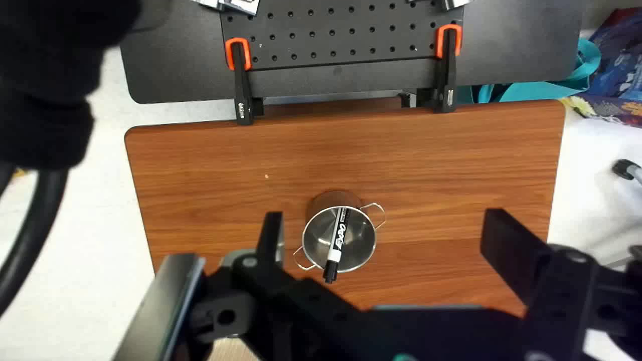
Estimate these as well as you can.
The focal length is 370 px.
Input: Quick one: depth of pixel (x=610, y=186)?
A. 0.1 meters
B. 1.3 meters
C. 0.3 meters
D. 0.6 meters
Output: B.
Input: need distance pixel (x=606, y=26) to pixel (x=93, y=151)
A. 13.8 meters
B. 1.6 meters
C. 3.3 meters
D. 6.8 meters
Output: B.
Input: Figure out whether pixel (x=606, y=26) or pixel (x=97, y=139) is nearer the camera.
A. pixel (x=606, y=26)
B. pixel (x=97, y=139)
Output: A.
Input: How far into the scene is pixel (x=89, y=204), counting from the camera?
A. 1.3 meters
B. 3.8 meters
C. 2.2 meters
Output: A.
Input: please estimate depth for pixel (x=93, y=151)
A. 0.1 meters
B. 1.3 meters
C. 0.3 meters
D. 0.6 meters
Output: B.
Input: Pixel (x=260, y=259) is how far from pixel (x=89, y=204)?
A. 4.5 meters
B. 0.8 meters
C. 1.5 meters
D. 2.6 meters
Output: C.
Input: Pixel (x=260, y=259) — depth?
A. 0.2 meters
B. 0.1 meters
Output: B.
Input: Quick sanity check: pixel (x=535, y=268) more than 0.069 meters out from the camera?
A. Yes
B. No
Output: A.
